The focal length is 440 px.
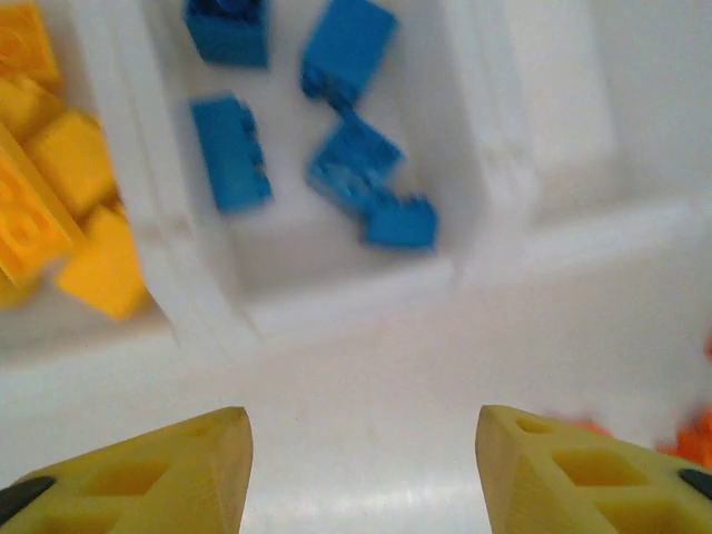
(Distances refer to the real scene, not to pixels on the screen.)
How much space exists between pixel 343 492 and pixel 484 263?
0.145 meters

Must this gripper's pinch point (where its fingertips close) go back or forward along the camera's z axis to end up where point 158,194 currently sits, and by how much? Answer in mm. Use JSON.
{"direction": "forward", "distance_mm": 49}

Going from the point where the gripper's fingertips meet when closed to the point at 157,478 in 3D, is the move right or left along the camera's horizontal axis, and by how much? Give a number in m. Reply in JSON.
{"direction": "left", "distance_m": 0.034}

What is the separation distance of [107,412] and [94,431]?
0.037ft

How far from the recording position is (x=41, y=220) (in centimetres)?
16.7

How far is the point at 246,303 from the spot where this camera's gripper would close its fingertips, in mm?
103

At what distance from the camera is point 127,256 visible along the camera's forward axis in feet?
0.598

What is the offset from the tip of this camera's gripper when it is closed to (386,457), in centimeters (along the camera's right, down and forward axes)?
(1.5, 6.8, 14.2)

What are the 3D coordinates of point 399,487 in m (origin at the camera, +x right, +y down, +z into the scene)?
(0.024, 0.120, 0.237)

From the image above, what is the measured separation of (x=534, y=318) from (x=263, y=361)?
15.0 centimetres

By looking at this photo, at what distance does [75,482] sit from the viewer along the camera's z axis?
2.48 inches

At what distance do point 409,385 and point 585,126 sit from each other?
173 mm

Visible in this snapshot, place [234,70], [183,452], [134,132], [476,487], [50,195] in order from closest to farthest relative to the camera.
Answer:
[183,452], [134,132], [50,195], [234,70], [476,487]

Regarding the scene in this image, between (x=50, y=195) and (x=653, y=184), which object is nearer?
(x=50, y=195)

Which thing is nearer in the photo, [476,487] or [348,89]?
[348,89]

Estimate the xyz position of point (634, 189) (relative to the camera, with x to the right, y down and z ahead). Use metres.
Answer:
(0.155, -0.043, 0.242)

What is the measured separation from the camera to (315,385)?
0.751 feet

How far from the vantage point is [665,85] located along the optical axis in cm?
21.1

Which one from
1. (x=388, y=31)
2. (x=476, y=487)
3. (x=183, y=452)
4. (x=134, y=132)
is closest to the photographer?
(x=183, y=452)

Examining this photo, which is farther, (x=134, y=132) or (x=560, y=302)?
(x=560, y=302)

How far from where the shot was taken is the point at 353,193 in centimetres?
18.7

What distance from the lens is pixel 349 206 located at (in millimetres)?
198

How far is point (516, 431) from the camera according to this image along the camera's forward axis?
78 mm

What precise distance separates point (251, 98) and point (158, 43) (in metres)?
0.069

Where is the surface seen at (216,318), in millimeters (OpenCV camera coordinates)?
(-53, 20, 166)

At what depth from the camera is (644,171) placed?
23.4 cm

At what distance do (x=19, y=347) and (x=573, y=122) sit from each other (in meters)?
0.307
